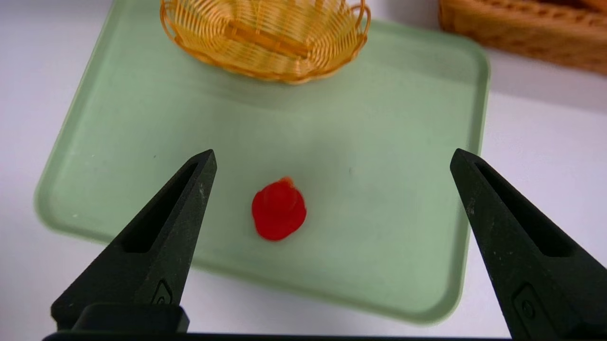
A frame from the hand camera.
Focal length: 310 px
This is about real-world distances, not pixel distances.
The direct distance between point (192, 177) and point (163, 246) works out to 3.1 cm.
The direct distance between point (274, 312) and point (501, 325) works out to 19.0 cm.
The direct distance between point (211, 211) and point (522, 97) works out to 31.5 cm.
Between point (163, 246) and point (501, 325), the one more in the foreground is point (163, 246).
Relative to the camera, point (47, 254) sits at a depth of 27.5 cm.
